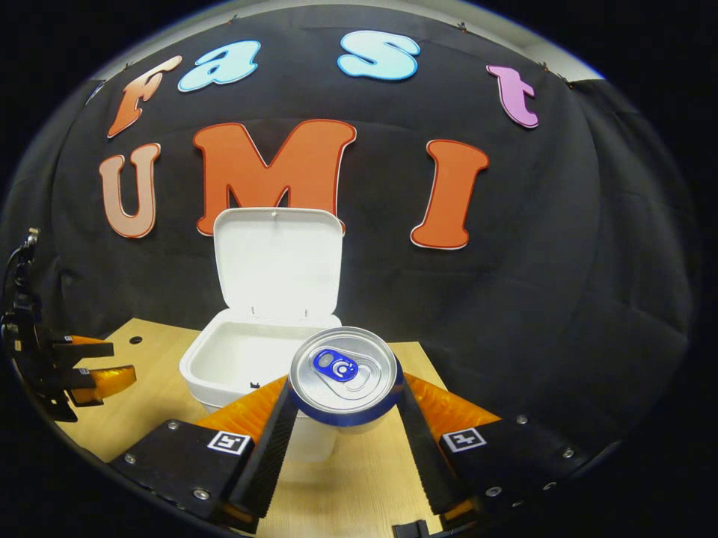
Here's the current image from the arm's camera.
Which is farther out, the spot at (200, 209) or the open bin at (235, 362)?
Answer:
spot at (200, 209)
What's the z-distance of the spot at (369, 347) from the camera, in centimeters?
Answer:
12.5
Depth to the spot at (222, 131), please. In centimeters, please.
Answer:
35.6
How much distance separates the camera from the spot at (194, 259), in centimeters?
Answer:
48.7
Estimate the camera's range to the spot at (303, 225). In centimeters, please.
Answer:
29.9
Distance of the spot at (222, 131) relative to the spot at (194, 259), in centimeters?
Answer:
35.2
